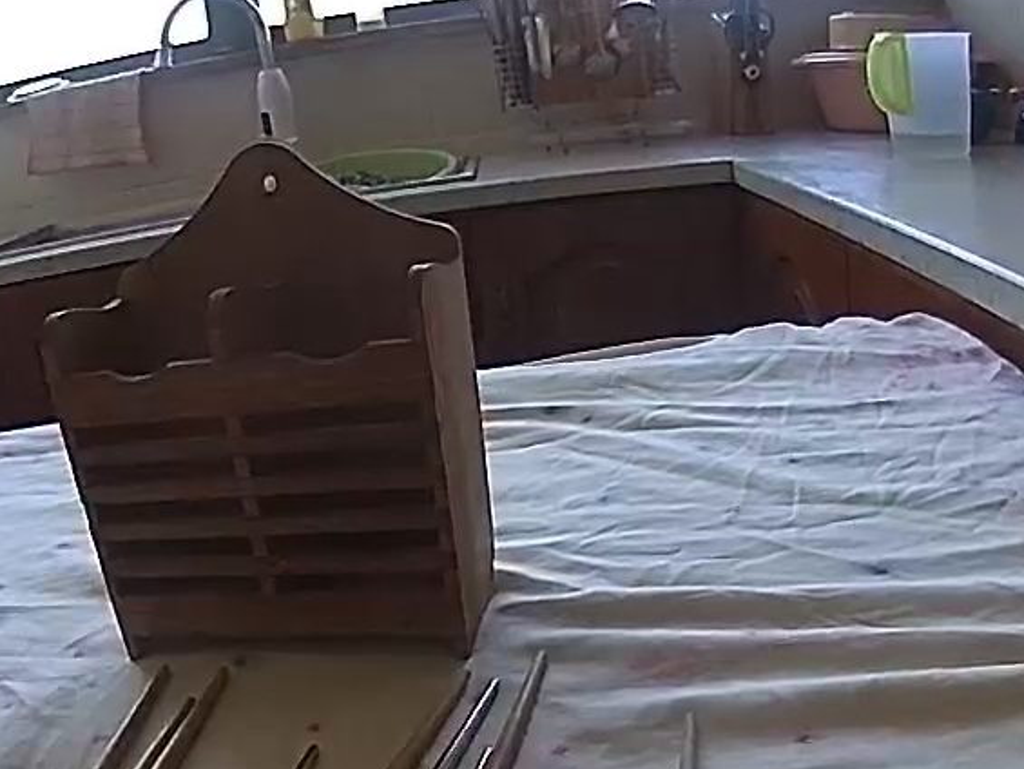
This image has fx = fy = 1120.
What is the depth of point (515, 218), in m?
1.427
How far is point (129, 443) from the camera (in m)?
0.402
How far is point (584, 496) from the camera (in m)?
0.517
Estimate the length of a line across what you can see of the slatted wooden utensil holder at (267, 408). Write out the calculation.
True span ≈ 18.8 cm
Edge pixels: (239, 156), (286, 642)
Span in the image = sqrt((286 - 239)^2 + (642 - 156)^2) = 488 px
